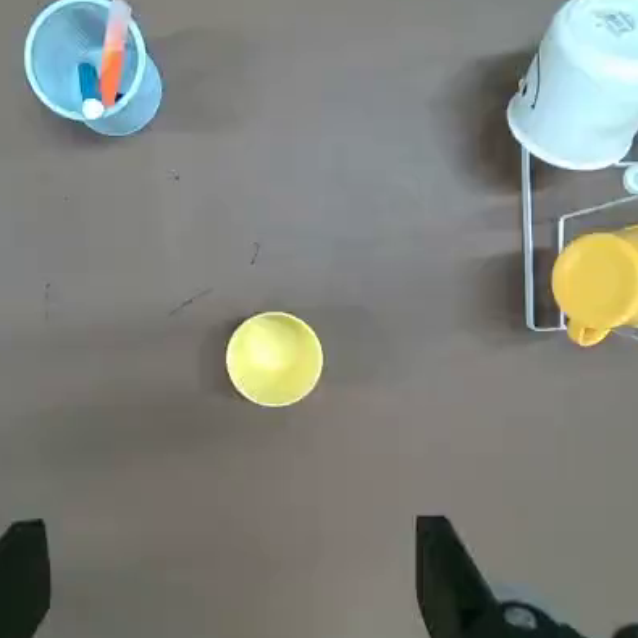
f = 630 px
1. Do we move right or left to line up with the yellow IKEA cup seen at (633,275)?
right
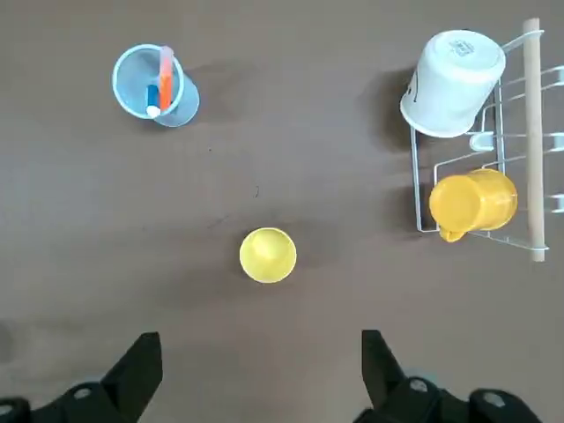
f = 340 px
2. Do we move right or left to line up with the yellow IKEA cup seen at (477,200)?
right
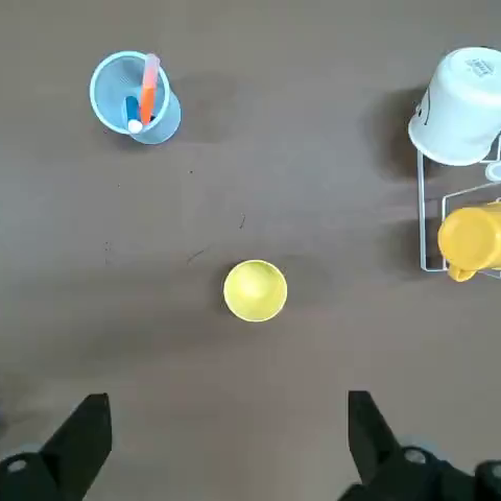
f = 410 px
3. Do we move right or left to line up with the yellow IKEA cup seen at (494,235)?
right
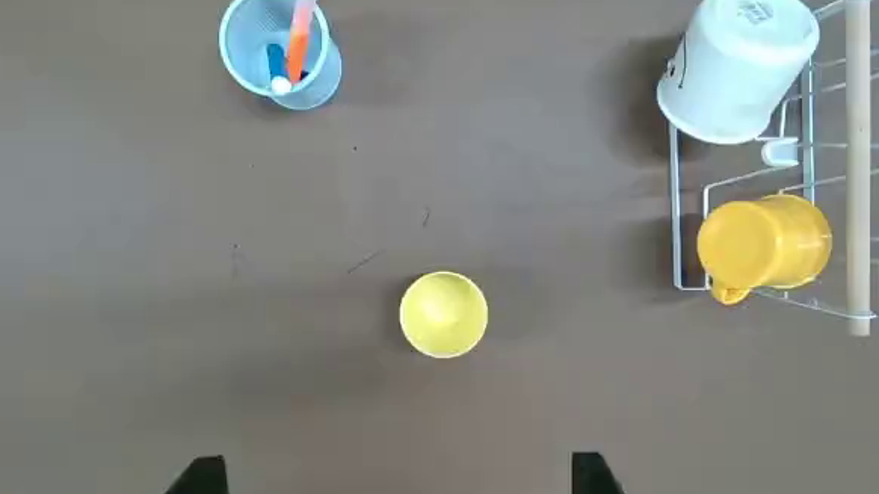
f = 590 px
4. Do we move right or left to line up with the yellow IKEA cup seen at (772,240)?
right
